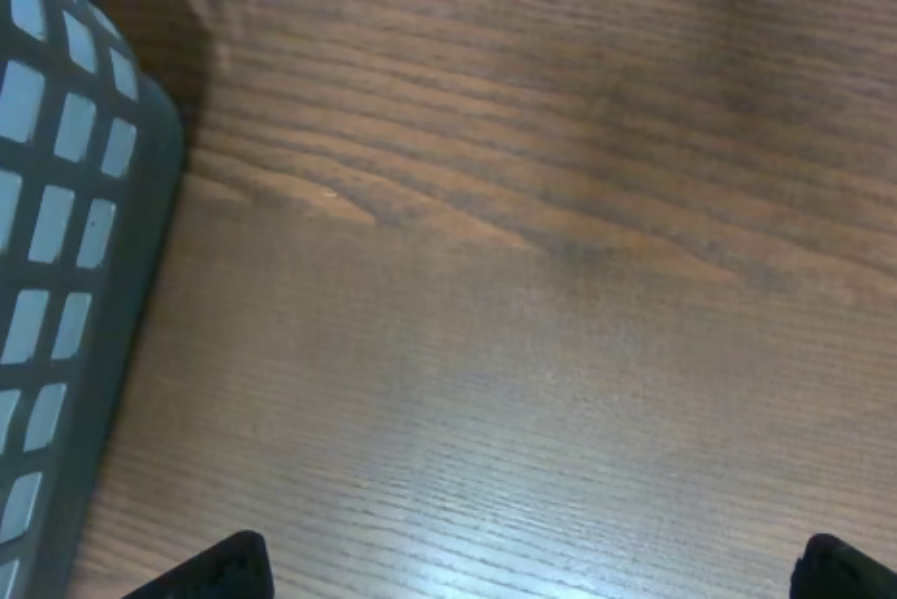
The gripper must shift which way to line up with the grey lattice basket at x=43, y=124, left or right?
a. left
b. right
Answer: a
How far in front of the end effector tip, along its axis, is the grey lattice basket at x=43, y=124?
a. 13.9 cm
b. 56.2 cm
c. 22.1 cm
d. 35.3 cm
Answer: a
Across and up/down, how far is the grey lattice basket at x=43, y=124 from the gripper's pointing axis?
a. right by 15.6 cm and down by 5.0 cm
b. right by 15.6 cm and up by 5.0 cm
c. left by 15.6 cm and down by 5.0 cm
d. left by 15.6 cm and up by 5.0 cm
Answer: d
